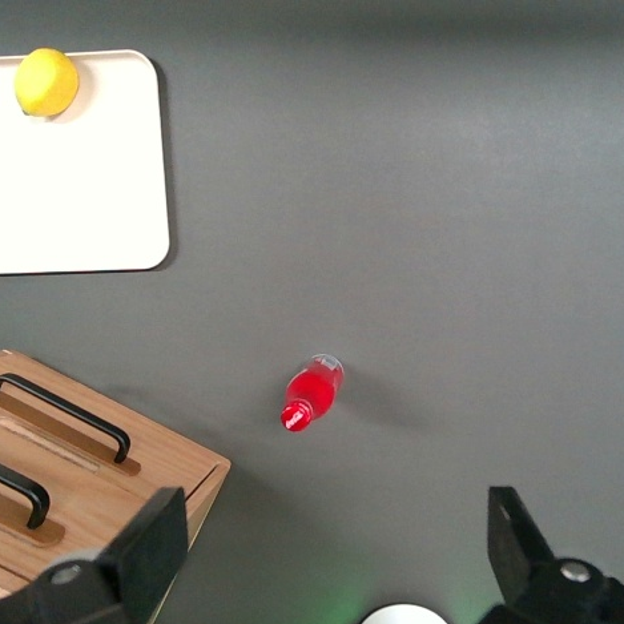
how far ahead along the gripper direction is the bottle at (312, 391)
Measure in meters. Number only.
0.38

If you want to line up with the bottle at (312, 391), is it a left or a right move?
left

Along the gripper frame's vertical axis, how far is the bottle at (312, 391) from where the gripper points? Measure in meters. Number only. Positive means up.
-0.07

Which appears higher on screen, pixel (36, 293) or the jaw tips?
pixel (36, 293)

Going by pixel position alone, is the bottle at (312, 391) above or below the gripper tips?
above

